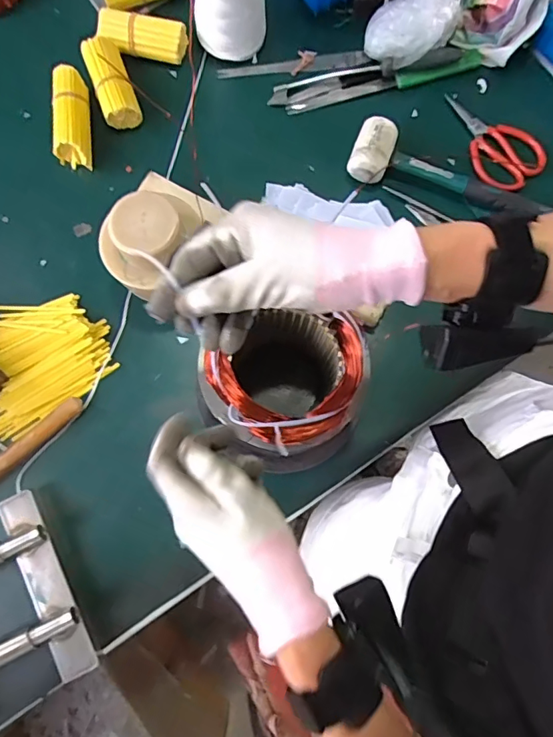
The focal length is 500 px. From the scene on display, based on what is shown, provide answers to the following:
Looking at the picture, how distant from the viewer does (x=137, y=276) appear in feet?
1.731

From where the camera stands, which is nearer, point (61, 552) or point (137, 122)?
point (61, 552)

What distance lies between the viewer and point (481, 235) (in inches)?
11.14

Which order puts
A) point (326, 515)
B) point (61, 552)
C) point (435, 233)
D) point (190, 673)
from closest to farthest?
point (435, 233) < point (61, 552) < point (326, 515) < point (190, 673)

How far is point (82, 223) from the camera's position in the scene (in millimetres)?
628

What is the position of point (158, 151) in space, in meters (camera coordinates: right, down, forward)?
(-0.157, -0.288, 0.662)

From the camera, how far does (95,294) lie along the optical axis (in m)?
0.608

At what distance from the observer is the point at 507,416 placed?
1.442 feet

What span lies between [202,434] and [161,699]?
2.411 ft

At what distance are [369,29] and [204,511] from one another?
653 mm

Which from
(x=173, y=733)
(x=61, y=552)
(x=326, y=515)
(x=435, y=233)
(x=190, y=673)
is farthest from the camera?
(x=190, y=673)

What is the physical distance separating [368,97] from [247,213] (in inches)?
18.92

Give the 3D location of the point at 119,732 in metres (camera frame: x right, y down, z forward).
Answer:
(-0.313, 0.727, 0.993)

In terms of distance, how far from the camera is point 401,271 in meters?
0.276

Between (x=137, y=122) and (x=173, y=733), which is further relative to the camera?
(x=173, y=733)

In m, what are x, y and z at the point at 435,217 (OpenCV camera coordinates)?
(0.202, -0.193, 0.635)

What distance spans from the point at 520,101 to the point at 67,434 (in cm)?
72.1

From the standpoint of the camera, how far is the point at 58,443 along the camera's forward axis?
0.571 meters

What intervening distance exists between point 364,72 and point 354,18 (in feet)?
0.321

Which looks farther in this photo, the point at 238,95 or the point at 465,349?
the point at 238,95

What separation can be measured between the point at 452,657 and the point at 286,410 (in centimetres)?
30.9

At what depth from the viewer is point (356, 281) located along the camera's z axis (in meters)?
0.277

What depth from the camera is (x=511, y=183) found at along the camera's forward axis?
647 millimetres
